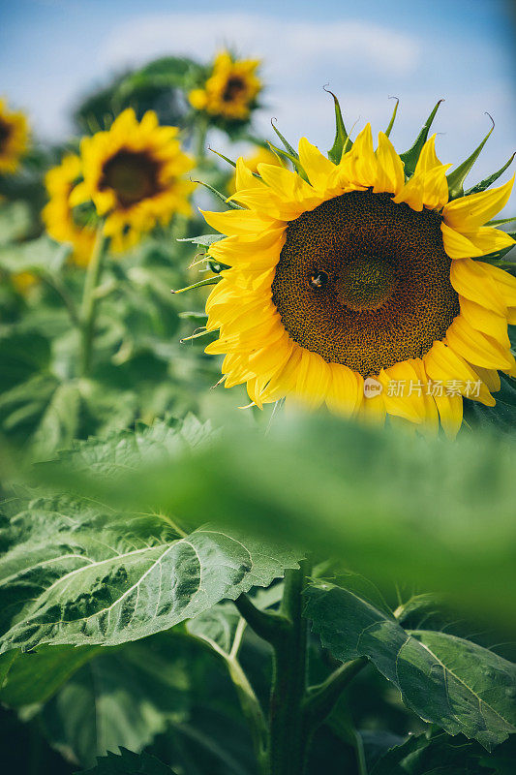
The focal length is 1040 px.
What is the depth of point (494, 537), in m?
0.344
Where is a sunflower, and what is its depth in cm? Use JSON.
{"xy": [134, 176], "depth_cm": 149.7}
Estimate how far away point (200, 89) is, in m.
1.755
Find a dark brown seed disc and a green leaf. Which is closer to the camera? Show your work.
Dark brown seed disc: at (365, 282), depth ≈ 74.7 cm
Green leaf: at (419, 663), depth ≈ 58.6 cm
Depths: 58.6 < 74.7
Closer: green leaf
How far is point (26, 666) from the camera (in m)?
0.670
